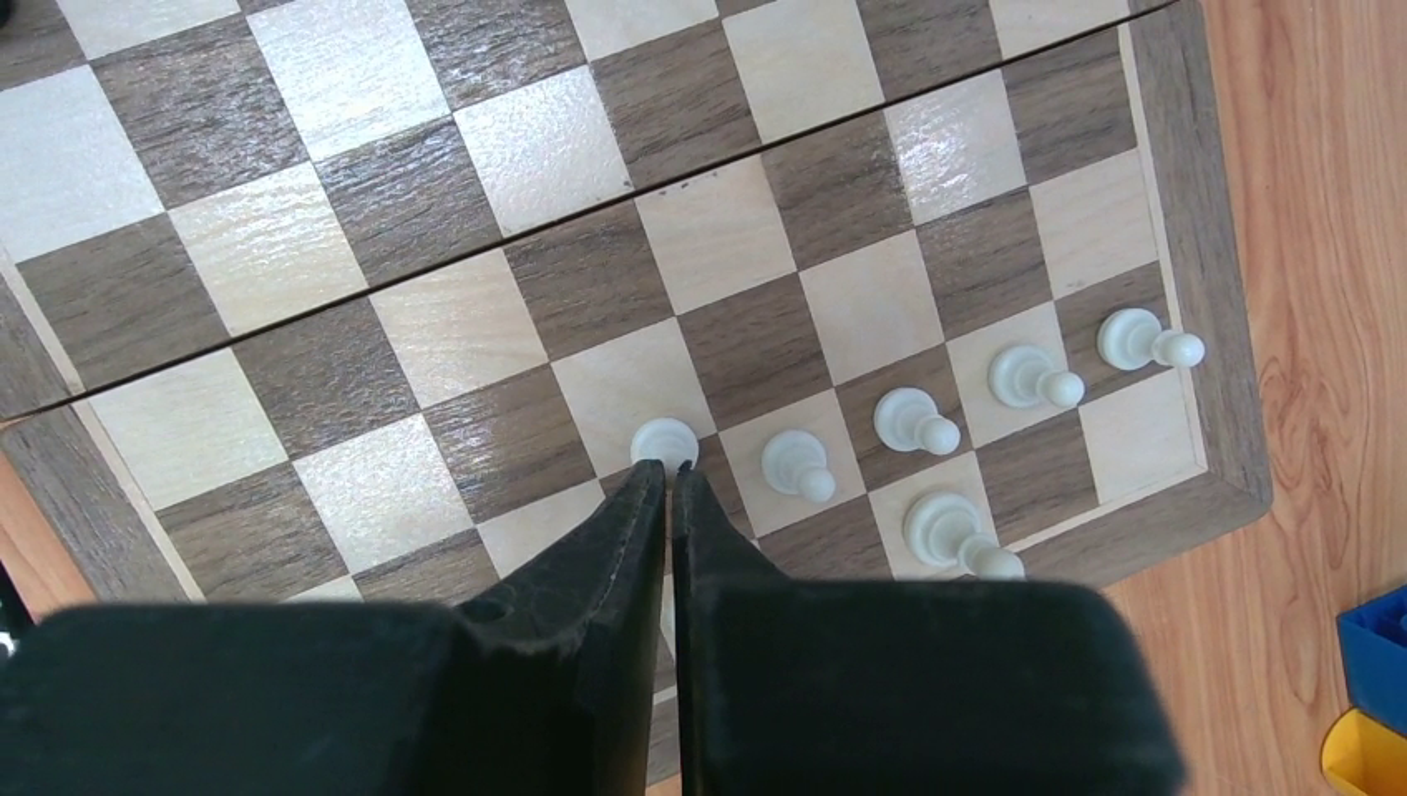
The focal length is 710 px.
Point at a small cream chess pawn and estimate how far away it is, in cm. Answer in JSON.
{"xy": [1135, 340], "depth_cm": 17.8}
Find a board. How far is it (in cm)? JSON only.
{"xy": [359, 460], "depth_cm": 16.0}
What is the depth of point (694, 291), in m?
0.165
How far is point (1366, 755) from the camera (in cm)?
25.3
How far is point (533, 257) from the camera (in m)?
0.157
